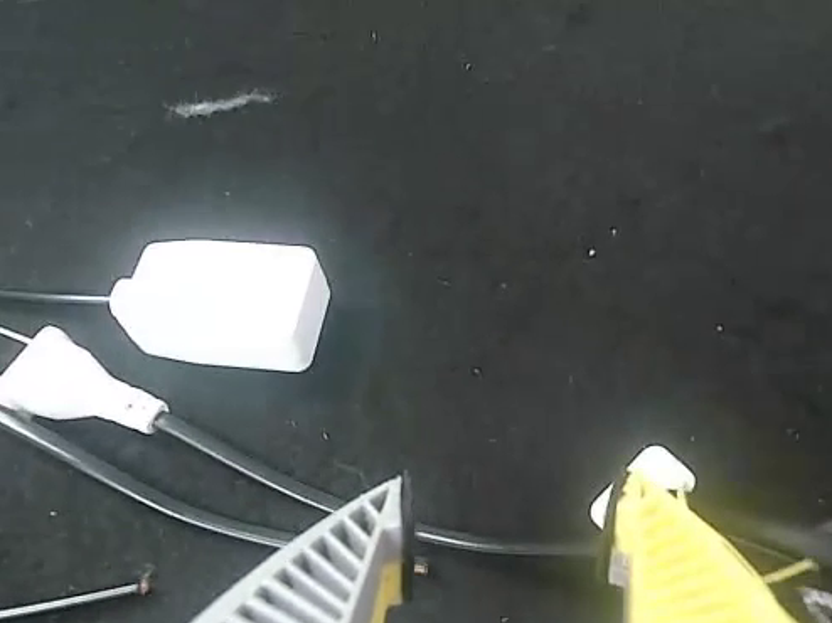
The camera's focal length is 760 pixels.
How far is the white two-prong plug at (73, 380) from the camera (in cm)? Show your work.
Real size ≈ 1.9 cm
Endpoints: (48, 418), (92, 354)
Size in the image = √((92 - 48)² + (418 - 354)²) = 78 px
Depth = focal length · real size / size in the image = 760 · 1.9 / 78 = 18.5 cm
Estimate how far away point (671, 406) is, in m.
0.21
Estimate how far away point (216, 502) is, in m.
0.19
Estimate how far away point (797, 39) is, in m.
0.28
